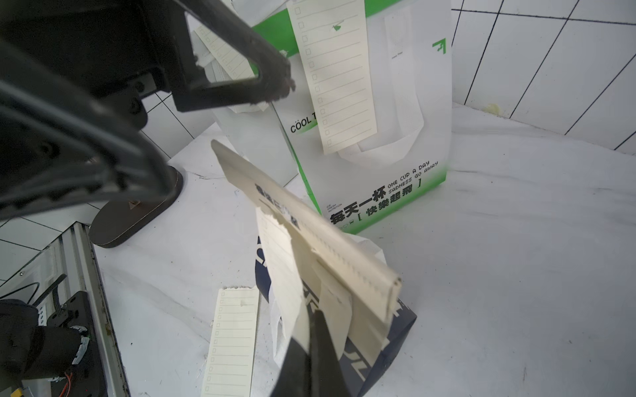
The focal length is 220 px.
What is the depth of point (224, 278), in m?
0.369
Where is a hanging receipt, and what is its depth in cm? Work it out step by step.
Pixel: (340, 75)
Edges: (306, 79), (369, 63)
Apparent span = √((369 - 306)² + (79 - 63)²) = 65 px
Real span ≈ 6.7 cm
Distance = focal length × real span / apparent span = 220 × 6.7 / 65 = 22.7 cm
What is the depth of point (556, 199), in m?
0.304
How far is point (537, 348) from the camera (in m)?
0.237
